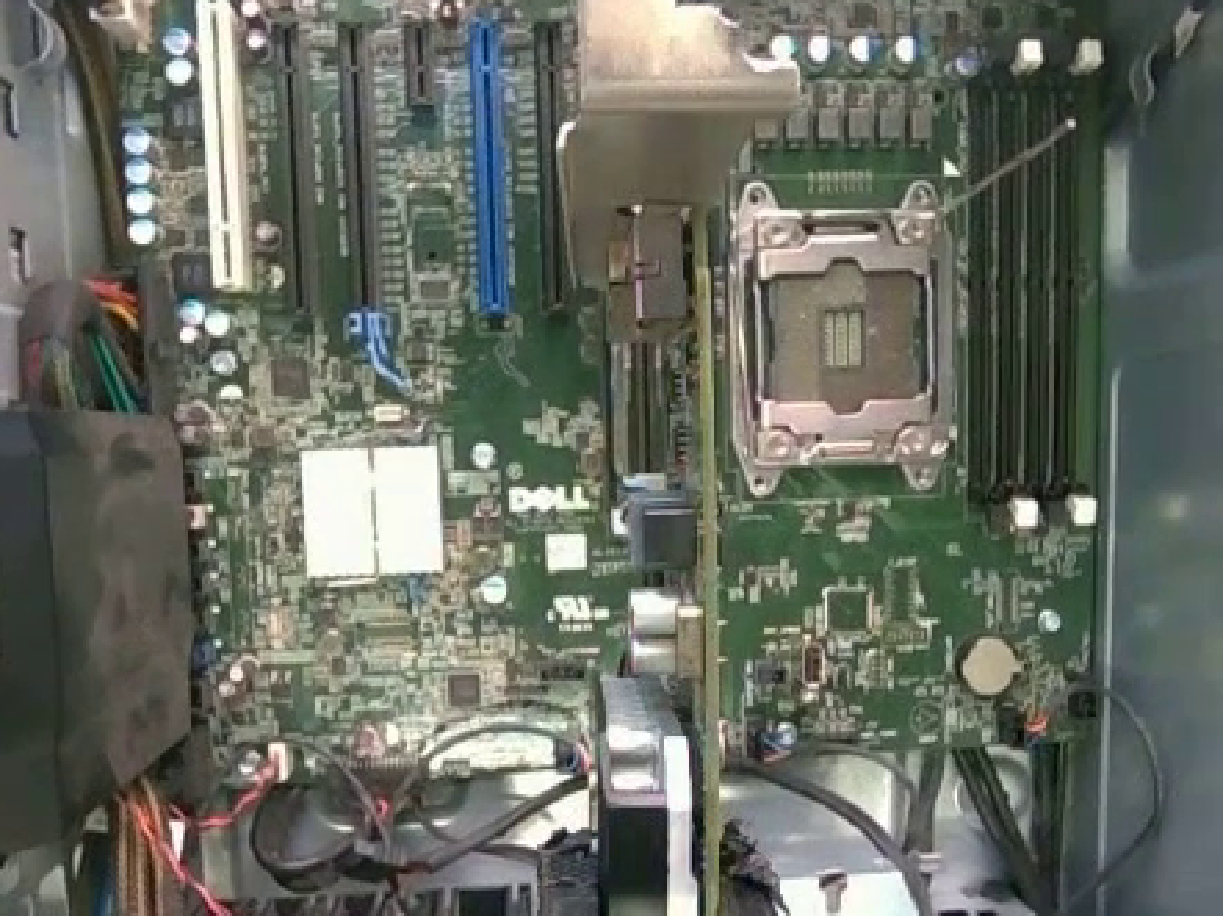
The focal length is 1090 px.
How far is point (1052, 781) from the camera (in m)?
0.402
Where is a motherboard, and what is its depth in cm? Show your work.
Position in the image: (466, 469)
Edges: (173, 319), (1097, 306)
Size in the image = √((1097 - 173)² + (319 - 306)²) = 924 px
Real size ≈ 30.6 cm
Distance = focal length · real size / size in the image = 1090 · 30.6 / 924 = 36.1 cm
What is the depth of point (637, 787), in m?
0.132
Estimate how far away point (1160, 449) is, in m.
0.345
